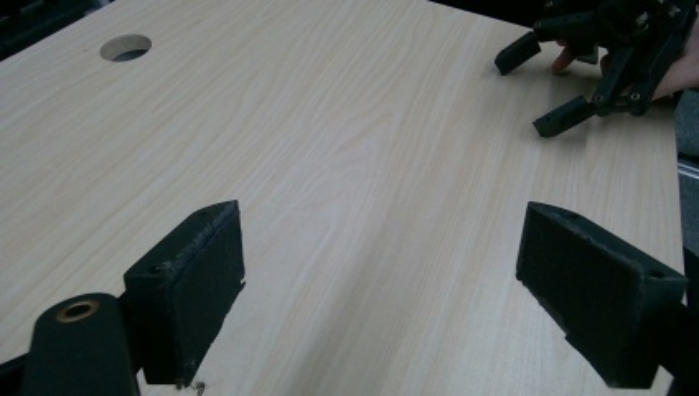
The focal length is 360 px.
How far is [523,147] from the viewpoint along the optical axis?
11.96 inches

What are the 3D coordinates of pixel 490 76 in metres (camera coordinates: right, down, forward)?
(0.142, -0.122, 0.359)

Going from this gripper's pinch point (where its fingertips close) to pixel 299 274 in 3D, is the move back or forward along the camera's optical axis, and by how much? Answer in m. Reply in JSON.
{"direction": "forward", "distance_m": 0.117}

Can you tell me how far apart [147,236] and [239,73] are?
0.601 ft

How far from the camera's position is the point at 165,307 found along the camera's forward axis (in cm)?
6.3

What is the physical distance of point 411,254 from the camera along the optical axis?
241 mm

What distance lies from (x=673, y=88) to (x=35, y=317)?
0.473m

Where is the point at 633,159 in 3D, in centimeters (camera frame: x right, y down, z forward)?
(24.0, -3.3, 29.9)

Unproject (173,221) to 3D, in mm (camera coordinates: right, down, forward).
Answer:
(-123, 17, 249)

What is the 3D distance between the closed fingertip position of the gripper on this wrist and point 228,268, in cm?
4.8

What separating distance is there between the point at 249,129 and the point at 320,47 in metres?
0.136

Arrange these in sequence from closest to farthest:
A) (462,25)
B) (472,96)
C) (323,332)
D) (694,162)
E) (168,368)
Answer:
1. (168,368)
2. (323,332)
3. (472,96)
4. (462,25)
5. (694,162)

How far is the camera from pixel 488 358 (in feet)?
0.675

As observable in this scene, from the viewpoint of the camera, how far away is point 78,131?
296mm

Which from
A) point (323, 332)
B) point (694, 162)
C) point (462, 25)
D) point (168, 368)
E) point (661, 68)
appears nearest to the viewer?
point (168, 368)

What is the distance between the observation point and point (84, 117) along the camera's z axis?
0.305 metres

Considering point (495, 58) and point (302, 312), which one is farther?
point (495, 58)

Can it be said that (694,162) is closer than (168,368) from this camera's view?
No

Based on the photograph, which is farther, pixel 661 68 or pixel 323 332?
pixel 661 68

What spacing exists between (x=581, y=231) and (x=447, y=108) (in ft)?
0.886

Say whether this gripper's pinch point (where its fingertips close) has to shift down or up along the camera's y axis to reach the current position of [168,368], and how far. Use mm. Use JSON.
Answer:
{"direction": "down", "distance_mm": 24}

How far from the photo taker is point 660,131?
0.320 metres

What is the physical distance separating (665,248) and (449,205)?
0.502 feet

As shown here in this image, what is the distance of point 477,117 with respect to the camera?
323 mm

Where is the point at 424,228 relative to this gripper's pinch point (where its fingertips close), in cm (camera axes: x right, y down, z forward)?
(4.3, 1.4, 14.0)

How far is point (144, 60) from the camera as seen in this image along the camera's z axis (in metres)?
0.354

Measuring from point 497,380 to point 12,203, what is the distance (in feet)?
1.122
